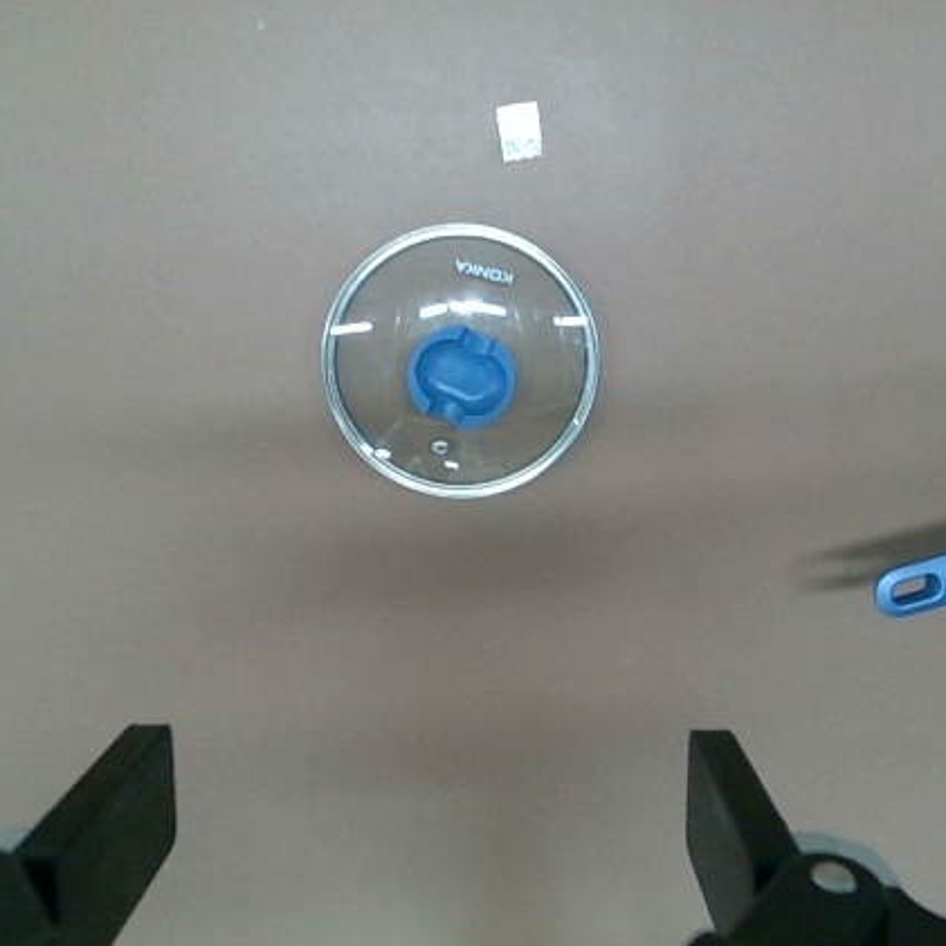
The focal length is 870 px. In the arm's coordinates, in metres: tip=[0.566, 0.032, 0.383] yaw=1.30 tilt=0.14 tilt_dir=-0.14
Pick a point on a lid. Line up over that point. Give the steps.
Lid: at (461, 338)
Where the gripper would land: (460, 389)
Error right in the picture ≈ 0.001 m
Error up in the picture ≈ 0.028 m
Picture right, in the arm's axes = (cos(yaw), sin(yaw)) = (cos(1.30), sin(1.30)) = (0.267, 0.964)
Picture up, in the arm's axes = (-sin(yaw), cos(yaw)) = (-0.964, 0.267)
Move = error right × picture right + error up × picture up = 0.001 × (0.267, 0.964) + 0.028 × (-0.964, 0.267) = (-0.027, 0.008) m
Goal = tip + move = (0.566, 0.032) + (-0.027, 0.008) = (0.539, 0.040) m
Distance to move = √((-0.027)² + 0.008²) = 0.028 m
Already lined up (within 0.02 m)? 0.028 ≥ 0.02, so no
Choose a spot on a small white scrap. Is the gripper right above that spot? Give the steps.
Small white scrap: at (520, 131)
Where the gripper would land: (460, 389)
Error right in the picture ≈ 0.039 m
Error up in the picture ≈ 0.146 m
Picture right, in the arm's axes = (cos(yaw), sin(yaw)) = (cos(1.30), sin(1.30)) = (0.267, 0.964)
Picture up, in the arm's axes = (-sin(yaw), cos(yaw)) = (-0.964, 0.267)
Move = error right × picture right + error up × picture up = 0.039 × (0.267, 0.964) + 0.146 × (-0.964, 0.267) = (-0.130, 0.077) m
Goal = tip + move = (0.566, 0.032) + (-0.130, 0.077) = (0.436, 0.109) m
Distance to move = √((-0.130)² + 0.077²) = 0.151 m
Lined up (within 0.02 m)? 0.151 ≥ 0.02, so no
